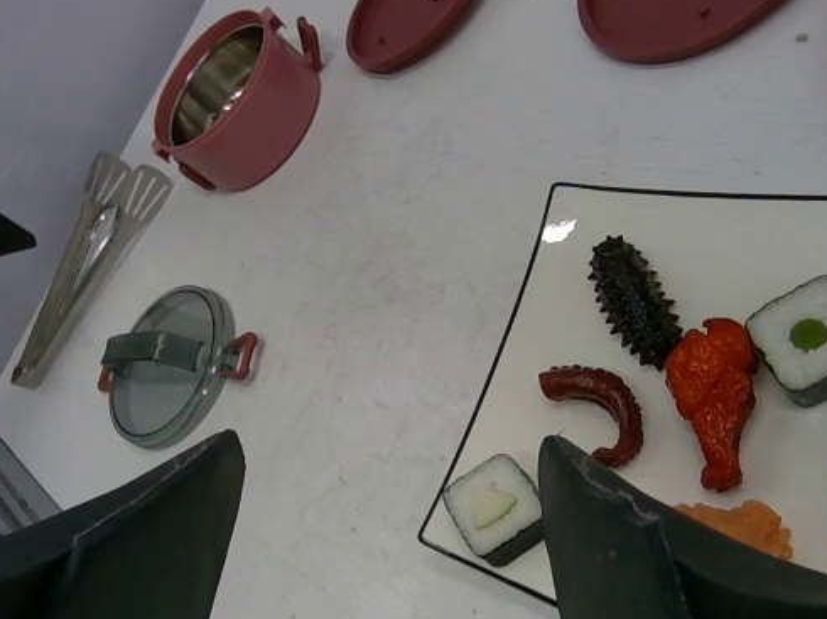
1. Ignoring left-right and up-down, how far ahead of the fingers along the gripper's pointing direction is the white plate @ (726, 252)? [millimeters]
Approx. 175 mm.
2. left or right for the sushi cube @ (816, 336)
Right.
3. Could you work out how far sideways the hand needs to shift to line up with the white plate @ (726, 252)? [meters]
Right by 0.160 m.
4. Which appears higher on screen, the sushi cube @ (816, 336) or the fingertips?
The sushi cube @ (816, 336).
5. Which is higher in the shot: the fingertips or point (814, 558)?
The fingertips.
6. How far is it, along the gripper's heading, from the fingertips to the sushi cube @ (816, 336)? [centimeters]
Approx. 10.0 cm.
